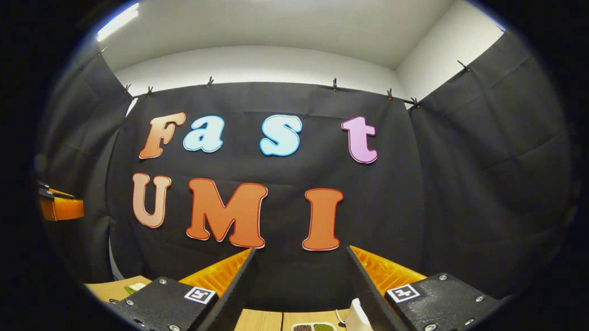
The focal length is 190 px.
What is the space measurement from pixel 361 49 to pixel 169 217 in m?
2.09

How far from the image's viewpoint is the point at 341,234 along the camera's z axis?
0.61m

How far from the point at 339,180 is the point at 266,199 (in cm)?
28.2

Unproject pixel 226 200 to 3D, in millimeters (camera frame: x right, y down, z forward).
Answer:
(-250, 143, 620)

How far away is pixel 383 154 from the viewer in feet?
2.29

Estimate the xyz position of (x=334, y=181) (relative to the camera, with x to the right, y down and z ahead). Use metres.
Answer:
(0.150, 0.068, 0.660)

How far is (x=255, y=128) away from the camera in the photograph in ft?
2.34

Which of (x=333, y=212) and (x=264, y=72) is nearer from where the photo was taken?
(x=333, y=212)

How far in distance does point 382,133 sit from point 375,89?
0.93 metres

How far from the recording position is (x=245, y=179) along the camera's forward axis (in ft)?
2.11

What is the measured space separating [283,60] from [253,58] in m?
0.30

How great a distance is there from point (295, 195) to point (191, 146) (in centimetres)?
50.1

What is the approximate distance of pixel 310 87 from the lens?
2.629 ft

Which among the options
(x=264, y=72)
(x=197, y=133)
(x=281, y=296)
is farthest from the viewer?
(x=264, y=72)

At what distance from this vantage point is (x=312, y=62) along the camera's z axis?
4.654 ft

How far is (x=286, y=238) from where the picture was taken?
0.60 m

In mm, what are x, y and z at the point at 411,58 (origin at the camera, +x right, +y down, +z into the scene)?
(1091, -1160, 1132)

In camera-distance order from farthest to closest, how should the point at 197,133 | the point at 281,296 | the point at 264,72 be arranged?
the point at 264,72 → the point at 197,133 → the point at 281,296

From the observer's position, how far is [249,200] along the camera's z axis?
2.049ft

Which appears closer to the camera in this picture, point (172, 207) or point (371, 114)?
point (172, 207)

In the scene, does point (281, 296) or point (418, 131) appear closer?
point (281, 296)

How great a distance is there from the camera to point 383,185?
0.66 m

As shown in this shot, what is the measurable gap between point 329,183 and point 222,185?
402 millimetres
